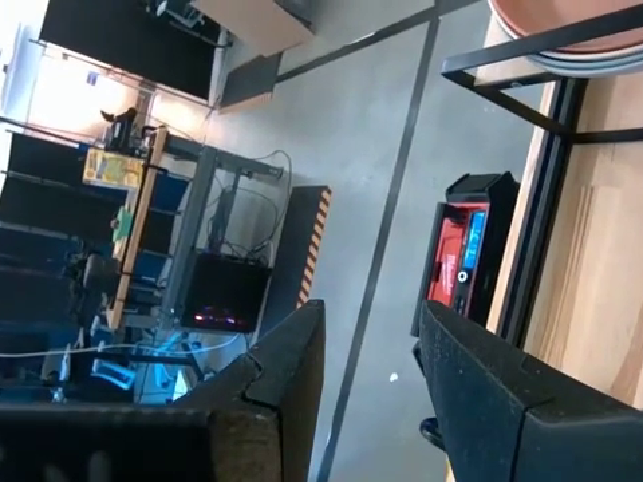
Tell me the distance from the camera to point x=450, y=445. I need it in m.
=> 0.08
Which lies at the greater depth: point x=46, y=350 or point x=403, y=30?
=> point x=46, y=350
How much distance separates the camera from point x=138, y=159, in m?
=> 2.71
Roughly how far is point x=46, y=350 from point x=138, y=159 in the actual scene, in m?
=> 1.72
distance from camera to point x=55, y=311, in m?
=> 3.73
What distance is point x=493, y=346 from the camera at, in m?
=> 0.08
What's the camera depth reading for point x=642, y=43, in m?
=> 0.22
